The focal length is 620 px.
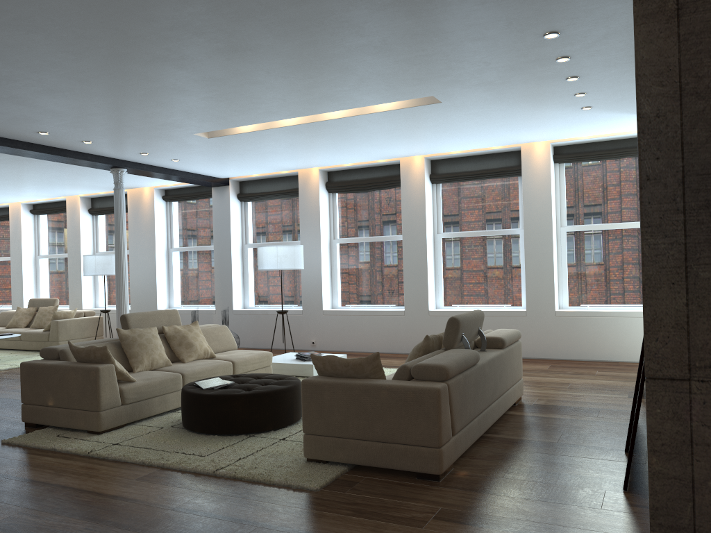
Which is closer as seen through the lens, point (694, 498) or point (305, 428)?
point (694, 498)

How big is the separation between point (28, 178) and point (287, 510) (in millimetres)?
8888

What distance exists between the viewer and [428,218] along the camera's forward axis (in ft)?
30.9

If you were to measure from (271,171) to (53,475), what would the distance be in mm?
6800

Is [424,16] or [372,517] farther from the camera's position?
[424,16]

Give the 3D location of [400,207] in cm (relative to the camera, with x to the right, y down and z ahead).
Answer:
(72, -94, 991)

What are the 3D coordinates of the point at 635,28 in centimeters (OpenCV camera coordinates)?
(74, -63, 163)

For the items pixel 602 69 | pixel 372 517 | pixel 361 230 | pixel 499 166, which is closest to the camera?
pixel 372 517

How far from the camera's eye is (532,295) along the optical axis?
8.64m

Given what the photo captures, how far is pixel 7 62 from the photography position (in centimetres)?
472

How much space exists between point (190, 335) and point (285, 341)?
3.79 metres

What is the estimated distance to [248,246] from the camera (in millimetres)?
11187

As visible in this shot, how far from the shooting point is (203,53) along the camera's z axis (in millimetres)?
4637

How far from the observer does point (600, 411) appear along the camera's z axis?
18.0 feet

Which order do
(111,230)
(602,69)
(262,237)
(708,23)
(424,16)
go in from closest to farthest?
(708,23)
(424,16)
(602,69)
(262,237)
(111,230)

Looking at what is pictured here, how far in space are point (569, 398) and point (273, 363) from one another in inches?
141

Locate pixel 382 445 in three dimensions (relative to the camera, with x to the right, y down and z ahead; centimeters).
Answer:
(17, 115, 396)

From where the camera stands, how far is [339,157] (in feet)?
29.8

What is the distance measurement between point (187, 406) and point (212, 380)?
1.23ft

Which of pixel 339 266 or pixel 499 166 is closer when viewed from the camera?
pixel 499 166

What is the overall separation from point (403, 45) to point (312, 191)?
572 cm

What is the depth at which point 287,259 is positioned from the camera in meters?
9.12

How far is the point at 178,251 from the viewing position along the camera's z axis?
11.9 meters
